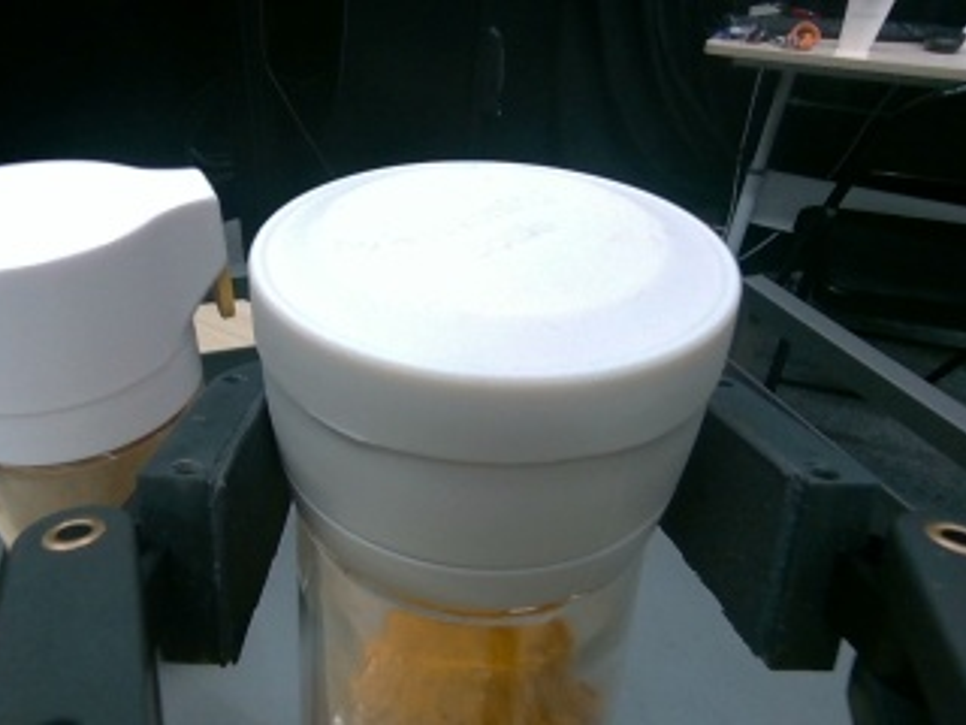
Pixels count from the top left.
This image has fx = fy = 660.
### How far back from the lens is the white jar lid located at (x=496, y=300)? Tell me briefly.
Close to 6.6 centimeters.

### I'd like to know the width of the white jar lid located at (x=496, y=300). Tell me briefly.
Close to 4.8 centimeters.

